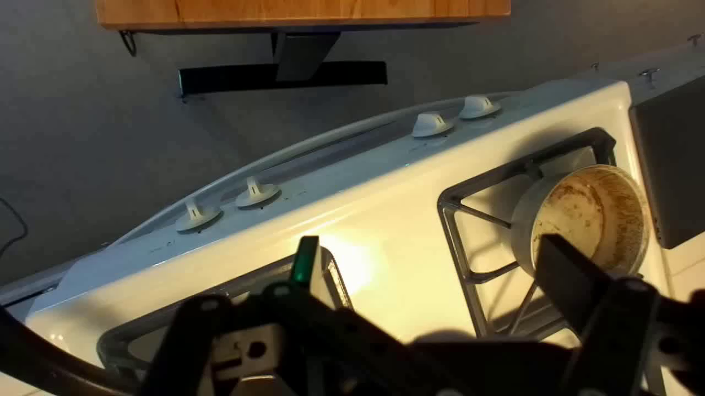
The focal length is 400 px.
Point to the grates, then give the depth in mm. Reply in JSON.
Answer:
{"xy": [512, 171], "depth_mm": 503}

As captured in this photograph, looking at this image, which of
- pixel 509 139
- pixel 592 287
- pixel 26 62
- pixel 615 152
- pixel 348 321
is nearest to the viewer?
pixel 348 321

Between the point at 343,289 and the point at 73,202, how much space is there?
95.6 cm

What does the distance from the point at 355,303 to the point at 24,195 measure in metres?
1.037

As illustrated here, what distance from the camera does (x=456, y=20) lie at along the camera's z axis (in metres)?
0.529

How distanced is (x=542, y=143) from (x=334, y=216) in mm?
281

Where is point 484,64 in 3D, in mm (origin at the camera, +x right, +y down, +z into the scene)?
(416, -437, 1300)

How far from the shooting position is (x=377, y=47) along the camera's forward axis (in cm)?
120.8

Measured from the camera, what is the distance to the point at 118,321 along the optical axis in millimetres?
413

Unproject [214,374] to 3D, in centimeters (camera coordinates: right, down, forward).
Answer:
(-3.2, 4.0, 9.3)

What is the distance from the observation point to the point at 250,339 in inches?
4.38

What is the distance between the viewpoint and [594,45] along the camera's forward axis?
1386mm

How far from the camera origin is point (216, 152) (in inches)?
44.98

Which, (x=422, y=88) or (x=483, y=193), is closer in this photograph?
(x=483, y=193)

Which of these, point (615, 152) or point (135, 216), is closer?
point (615, 152)

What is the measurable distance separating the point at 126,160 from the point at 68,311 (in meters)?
0.798

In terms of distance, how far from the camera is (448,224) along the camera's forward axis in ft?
1.621

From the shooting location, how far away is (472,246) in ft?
1.694
